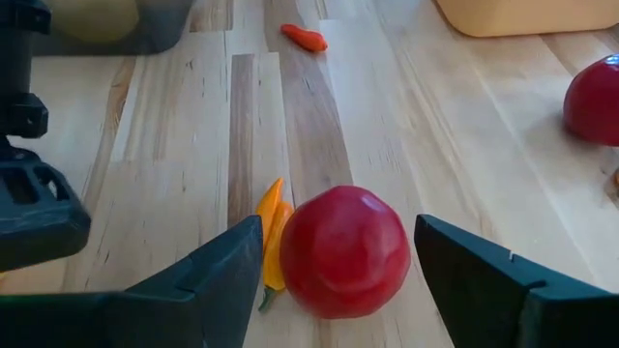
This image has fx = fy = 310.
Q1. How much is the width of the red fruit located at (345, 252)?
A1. It measures about 63 mm.

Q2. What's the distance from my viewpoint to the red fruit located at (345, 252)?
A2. The camera is 140 mm from the red fruit located at (345, 252).

